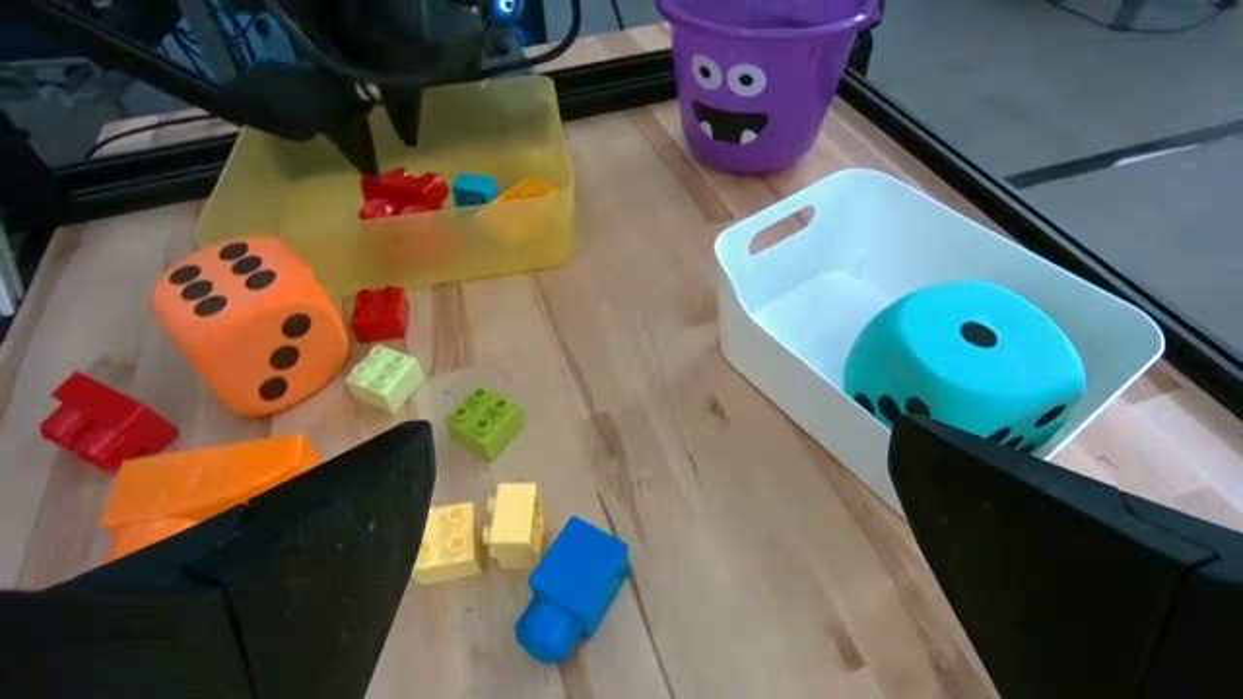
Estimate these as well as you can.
To slide the orange foam die near (247, 319) away from the centre of the photo, which side of it should you push on, left or right? -> Right.
Slicing the image top to bottom at a point between the teal die near (966, 369) and the orange foam die near (247, 319), would the orange foam die near (247, 319) be in the left or right half? -> Left.
Of the two upright gridlines in a rule-of-thirds overlay, which one, right or left, is more distant from the teal die near (966, 369)? -> Left.
